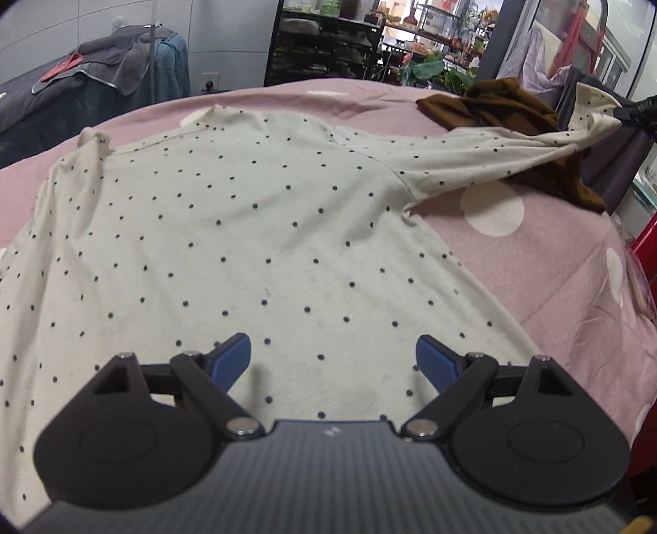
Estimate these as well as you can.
Distance between the shirt near (246, 247) and the pink sheet near (534, 263) please
Round it.
Answer:
26 cm
What's the distance from my viewpoint to the shirt near (246, 247)? Round it.
Answer:
22 cm
Out of pixel (235, 100) and the pink sheet near (534, 263), which one is the farther away?
Answer:
pixel (235, 100)
Which one is more in the foreground, pixel (154, 130) or pixel (375, 401)?
Answer:
pixel (375, 401)
